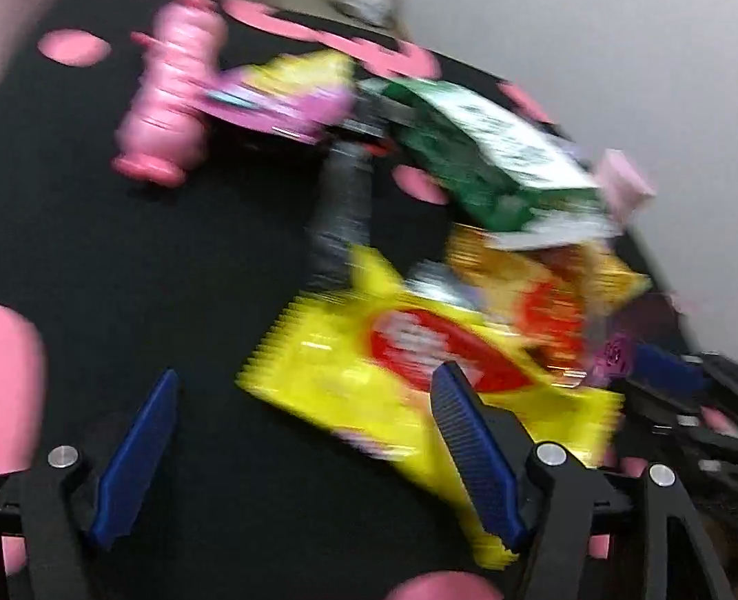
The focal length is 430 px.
Could you work out the distance between the spot at [439, 376] and the yellow chip bag at [410, 378] in centimetres?
2.8cm
Distance, the spot at [648, 355] to the spot at [634, 225]?
A) 239.8cm
B) 59.5cm
C) 119.5cm
B) 59.5cm
Can you tell how far the spot at [393, 265] is from the camera?
A) 10.1cm
B) 37.2cm
C) 19.4cm
C) 19.4cm
how far away is the yellow chip bag at [410, 378] from the camera in this shot
A) 14.5cm
B) 26.5cm
A) 14.5cm
Out of the spot at [51, 182] and the spot at [19, 281], which one is the farther away?
A) the spot at [19, 281]
B) the spot at [51, 182]
B) the spot at [51, 182]
Please identify which of the spot at [530, 22] and the spot at [634, 225] is nearest the camera.
A) the spot at [634, 225]
B) the spot at [530, 22]
A) the spot at [634, 225]
does the spot at [439, 376] sit closer to the lens than the spot at [648, 355] does
A) Yes
B) No
A) Yes
